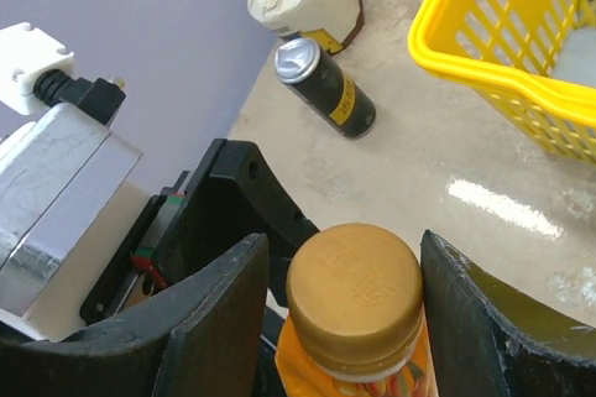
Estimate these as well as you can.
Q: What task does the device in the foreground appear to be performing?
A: The gripper appears to be grasping a bottle by its orange-brown cap.
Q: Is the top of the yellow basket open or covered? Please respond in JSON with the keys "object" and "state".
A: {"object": "yellow basket", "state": "open"}
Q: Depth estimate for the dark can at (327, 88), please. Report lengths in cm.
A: approx. 52.1 cm
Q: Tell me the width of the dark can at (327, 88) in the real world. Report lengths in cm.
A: approx. 5.1 cm
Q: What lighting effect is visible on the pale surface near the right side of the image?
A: A bright glare reflection
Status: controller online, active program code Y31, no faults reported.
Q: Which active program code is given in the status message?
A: Y31
